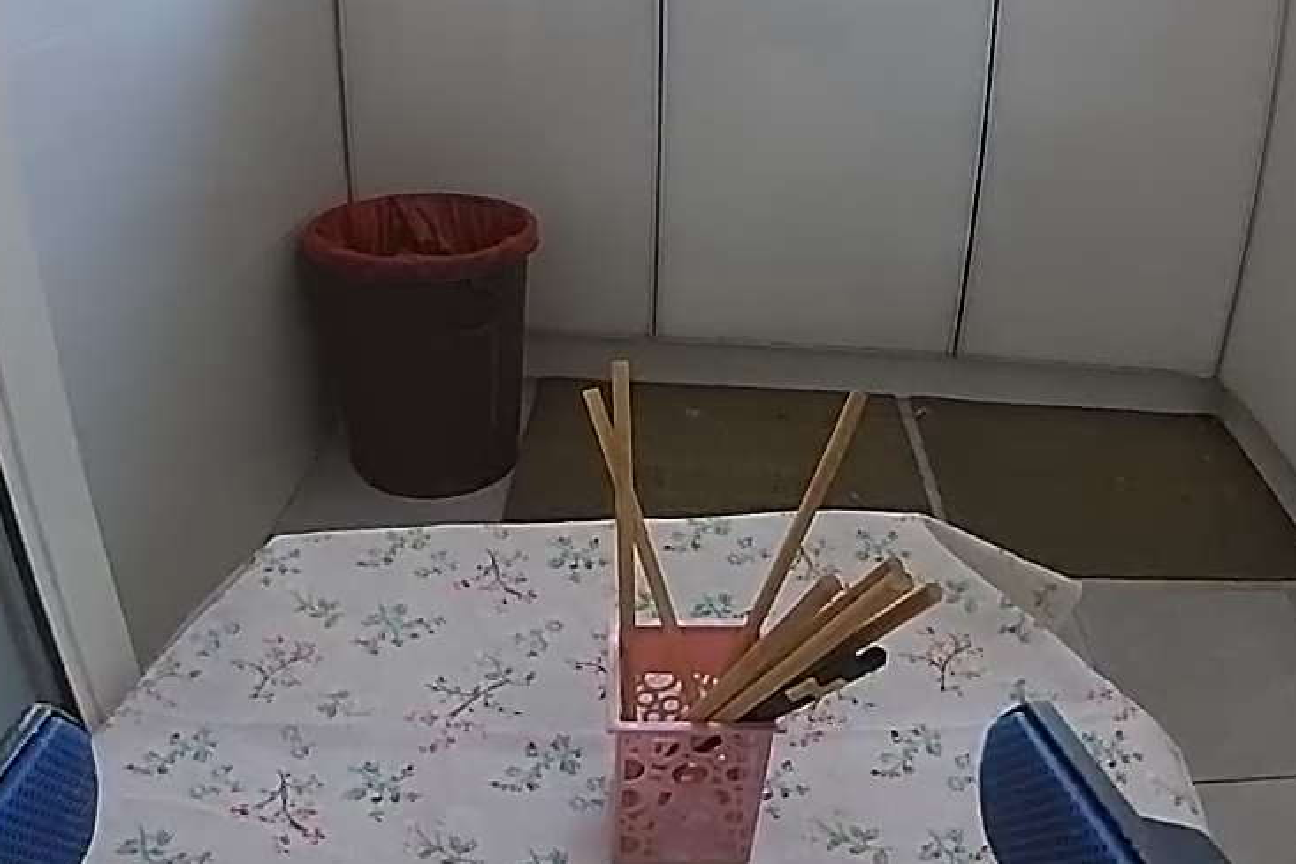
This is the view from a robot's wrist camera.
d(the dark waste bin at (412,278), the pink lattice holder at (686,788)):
747 mm
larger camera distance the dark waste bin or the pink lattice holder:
the dark waste bin
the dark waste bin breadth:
228 mm
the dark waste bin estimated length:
370 mm
